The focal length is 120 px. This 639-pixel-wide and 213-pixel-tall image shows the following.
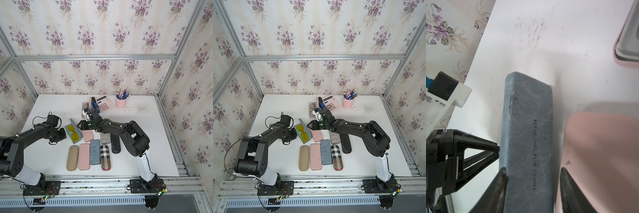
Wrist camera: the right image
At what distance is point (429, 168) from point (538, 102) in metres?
0.142

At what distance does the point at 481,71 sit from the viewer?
0.370 meters

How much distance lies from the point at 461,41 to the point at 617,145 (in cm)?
54.3

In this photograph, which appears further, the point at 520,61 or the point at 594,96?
the point at 520,61

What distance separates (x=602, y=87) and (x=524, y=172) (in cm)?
12.4

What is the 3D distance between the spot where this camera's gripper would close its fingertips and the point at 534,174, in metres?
0.033

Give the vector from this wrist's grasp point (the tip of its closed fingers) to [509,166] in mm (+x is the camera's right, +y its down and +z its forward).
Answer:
(-19, 1, 13)

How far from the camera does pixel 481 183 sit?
0.256m

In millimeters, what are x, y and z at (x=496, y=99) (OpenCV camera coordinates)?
(-86, -16, 281)

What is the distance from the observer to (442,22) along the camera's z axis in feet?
1.274

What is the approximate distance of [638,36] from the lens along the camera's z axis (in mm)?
130

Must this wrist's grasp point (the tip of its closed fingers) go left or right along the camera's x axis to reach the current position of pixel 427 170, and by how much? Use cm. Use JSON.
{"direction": "left", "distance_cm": 11.6}

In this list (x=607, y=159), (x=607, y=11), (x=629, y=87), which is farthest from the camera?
(x=607, y=11)

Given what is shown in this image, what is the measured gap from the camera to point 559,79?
180 millimetres

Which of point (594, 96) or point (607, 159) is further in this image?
point (594, 96)

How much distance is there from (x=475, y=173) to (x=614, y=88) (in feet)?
0.714

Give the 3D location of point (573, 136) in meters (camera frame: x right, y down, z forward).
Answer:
(0.042, 0.029, 0.124)

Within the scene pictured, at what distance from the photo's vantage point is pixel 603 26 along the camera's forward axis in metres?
0.156

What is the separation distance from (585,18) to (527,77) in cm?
12.6

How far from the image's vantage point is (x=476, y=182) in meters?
0.271

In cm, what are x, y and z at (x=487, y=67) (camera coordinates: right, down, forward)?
(-13.1, -10.7, 34.4)

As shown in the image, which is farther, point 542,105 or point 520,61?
point 520,61

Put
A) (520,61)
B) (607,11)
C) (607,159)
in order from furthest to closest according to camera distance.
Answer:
(520,61)
(607,11)
(607,159)

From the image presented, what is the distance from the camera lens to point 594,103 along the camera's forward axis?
0.145 m

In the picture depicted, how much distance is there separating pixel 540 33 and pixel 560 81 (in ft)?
0.369

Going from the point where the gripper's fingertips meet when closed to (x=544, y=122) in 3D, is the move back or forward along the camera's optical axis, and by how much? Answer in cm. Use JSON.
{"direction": "forward", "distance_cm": 4.9}

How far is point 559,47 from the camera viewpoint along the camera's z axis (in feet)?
0.635
